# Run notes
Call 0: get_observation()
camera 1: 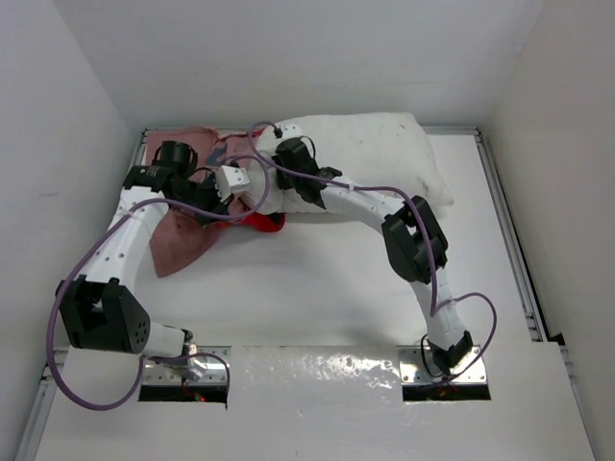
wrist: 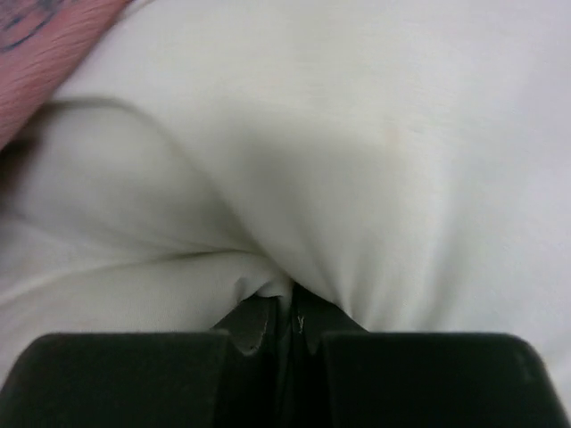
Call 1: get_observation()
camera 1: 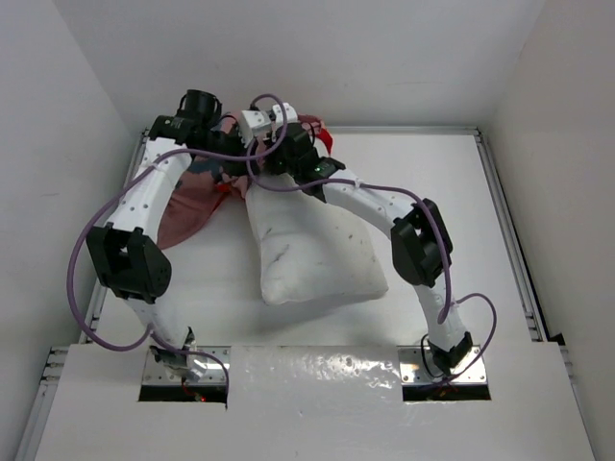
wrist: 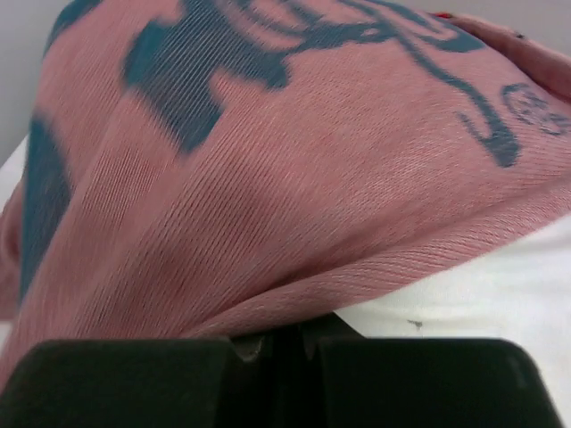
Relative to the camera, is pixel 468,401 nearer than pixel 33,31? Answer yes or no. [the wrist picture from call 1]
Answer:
Yes
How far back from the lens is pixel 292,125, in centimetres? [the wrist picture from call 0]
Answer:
The depth is 12.8 cm.
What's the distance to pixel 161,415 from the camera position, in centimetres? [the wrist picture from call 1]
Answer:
It's roughly 2.9 cm from the lens.
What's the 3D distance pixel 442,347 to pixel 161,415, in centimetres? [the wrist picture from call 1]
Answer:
About 2.6 cm, straight-line.
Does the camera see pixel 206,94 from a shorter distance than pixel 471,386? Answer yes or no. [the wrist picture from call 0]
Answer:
No
